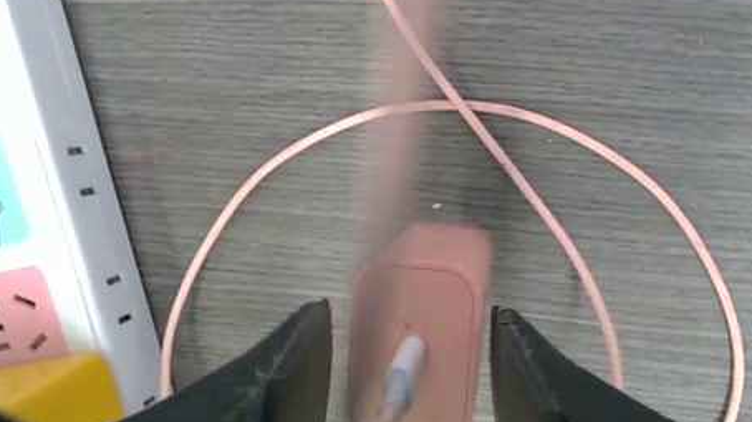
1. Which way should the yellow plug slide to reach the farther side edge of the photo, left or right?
right
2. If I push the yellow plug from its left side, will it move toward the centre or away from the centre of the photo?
toward the centre
